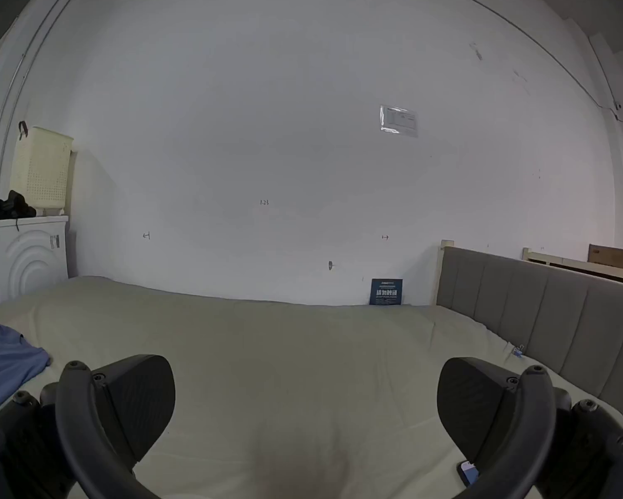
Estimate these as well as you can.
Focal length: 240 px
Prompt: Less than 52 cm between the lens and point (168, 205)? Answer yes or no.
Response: no

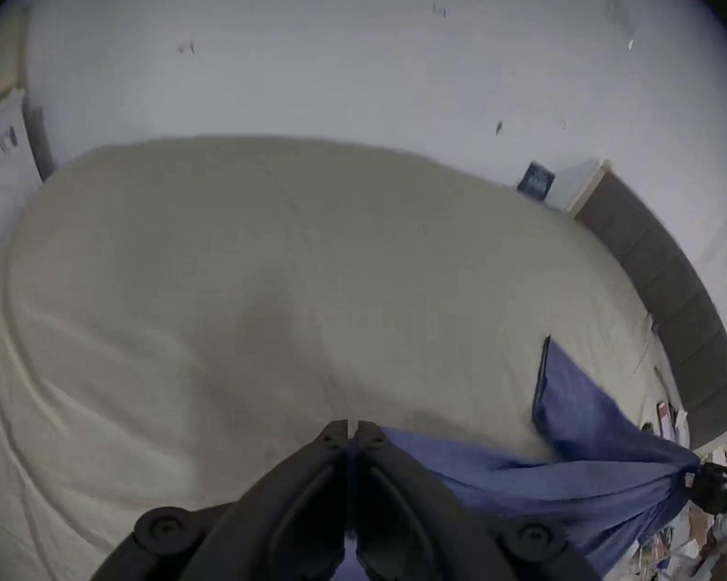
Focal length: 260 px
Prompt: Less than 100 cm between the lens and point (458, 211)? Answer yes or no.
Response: yes

